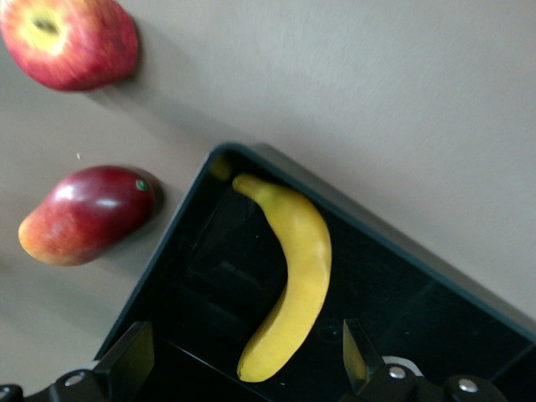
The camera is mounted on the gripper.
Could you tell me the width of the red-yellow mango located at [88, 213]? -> Roughly 0.059 metres.
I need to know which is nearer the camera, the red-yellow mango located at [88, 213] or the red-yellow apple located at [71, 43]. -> The red-yellow apple.
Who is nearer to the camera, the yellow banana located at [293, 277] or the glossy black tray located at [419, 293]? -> The yellow banana.
